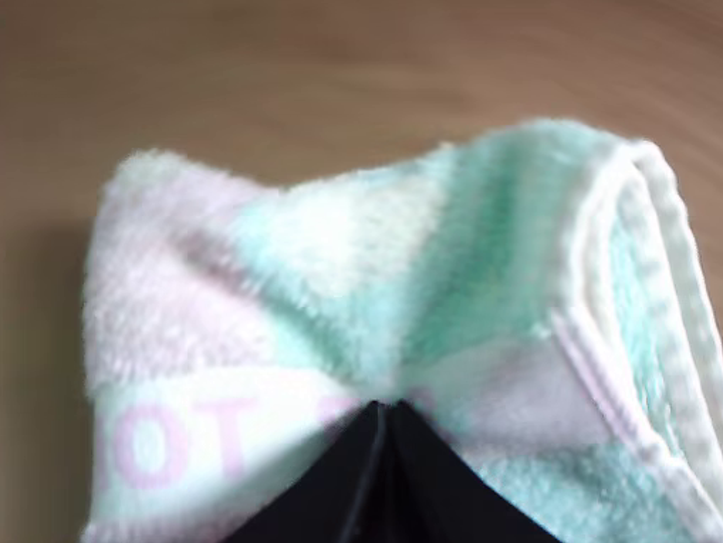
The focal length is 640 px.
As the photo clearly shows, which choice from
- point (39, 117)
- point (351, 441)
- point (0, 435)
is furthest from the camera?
point (39, 117)

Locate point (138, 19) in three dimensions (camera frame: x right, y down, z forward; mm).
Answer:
(-60, -68, 177)

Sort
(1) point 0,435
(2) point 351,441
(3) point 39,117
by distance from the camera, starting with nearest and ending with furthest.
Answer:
(2) point 351,441 → (1) point 0,435 → (3) point 39,117

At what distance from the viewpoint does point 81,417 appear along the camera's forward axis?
0.141m

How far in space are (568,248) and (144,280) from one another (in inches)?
3.03

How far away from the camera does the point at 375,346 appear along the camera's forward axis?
12.4cm

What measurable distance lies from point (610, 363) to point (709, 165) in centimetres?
6.2

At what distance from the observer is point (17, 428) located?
142mm

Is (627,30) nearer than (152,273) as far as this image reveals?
No

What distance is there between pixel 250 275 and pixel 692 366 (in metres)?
0.090

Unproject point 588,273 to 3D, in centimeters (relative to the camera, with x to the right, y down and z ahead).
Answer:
(4.1, 0.0, 11.4)

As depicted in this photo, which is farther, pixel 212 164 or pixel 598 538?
pixel 212 164

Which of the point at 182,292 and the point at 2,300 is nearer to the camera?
the point at 182,292

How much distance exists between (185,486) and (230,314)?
31mm

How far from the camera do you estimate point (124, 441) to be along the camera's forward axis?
11.2 cm

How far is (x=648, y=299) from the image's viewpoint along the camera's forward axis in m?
0.129

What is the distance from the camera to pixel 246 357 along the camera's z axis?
11.9 centimetres

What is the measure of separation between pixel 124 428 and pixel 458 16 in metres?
0.125

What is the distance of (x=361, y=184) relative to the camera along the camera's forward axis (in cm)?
13.3

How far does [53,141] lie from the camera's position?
0.546 feet

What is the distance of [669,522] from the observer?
113 millimetres

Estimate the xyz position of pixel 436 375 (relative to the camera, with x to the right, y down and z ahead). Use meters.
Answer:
(0.014, 0.019, 0.119)

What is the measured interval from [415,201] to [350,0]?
71 millimetres
